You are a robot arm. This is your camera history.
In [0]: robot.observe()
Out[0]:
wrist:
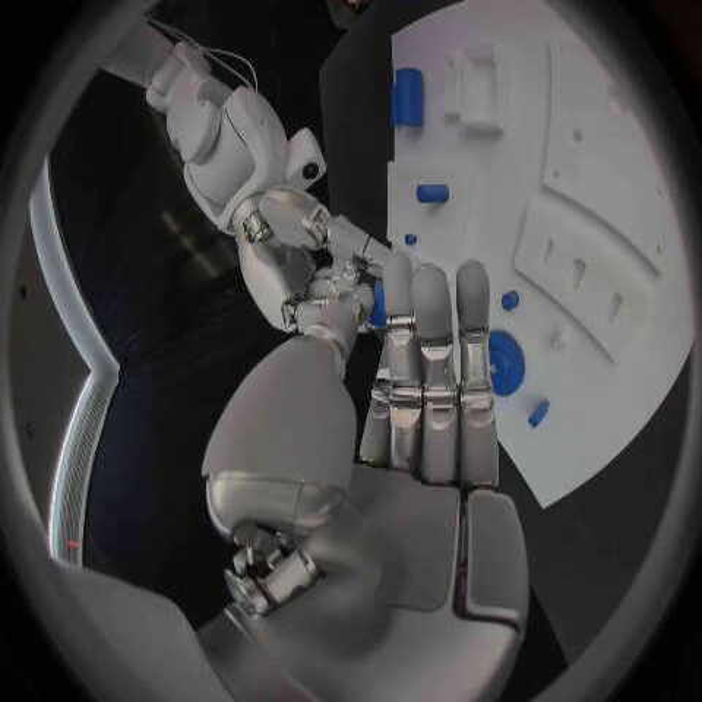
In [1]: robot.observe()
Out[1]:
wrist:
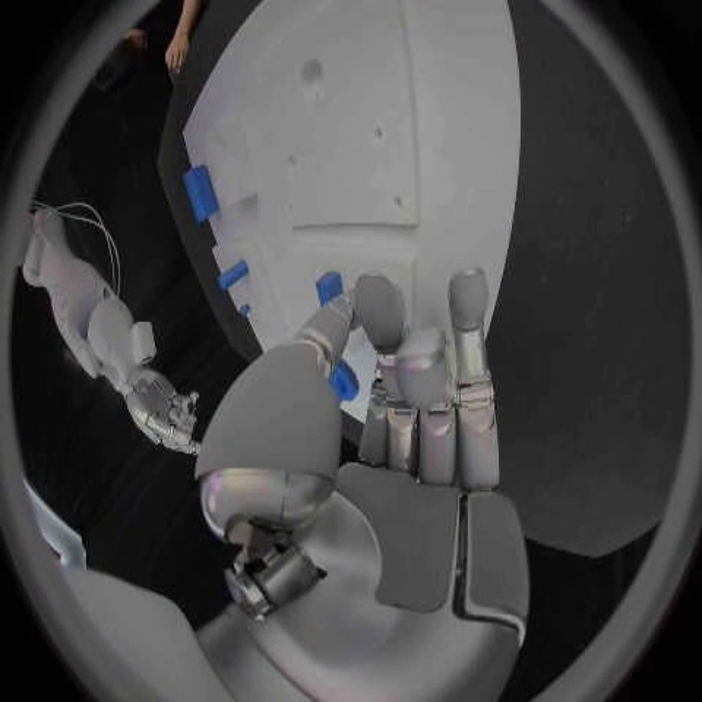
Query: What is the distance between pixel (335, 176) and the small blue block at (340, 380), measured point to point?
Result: 6.4 inches.
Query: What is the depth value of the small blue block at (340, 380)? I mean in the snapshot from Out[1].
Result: 8.8 inches.
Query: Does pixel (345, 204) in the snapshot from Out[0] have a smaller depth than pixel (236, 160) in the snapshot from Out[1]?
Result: No.
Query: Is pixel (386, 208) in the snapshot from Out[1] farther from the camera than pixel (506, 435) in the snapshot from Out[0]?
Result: No.
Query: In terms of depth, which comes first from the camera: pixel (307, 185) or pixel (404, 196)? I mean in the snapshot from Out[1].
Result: Pixel (404, 196).
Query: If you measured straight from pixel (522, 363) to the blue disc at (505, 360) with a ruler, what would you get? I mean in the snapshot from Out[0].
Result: 0.8 inches.
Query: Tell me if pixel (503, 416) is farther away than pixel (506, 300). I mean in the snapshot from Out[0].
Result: Yes.
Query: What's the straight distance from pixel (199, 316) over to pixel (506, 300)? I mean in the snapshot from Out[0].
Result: 66.9 inches.
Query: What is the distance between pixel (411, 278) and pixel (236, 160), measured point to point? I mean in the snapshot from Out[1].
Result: 6.9 inches.
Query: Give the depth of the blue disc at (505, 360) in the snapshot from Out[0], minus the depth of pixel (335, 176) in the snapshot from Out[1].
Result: 2.7 inches.
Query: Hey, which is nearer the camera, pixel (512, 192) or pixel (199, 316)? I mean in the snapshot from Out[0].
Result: Pixel (512, 192).
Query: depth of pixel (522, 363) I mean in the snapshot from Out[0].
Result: 6.4 inches.
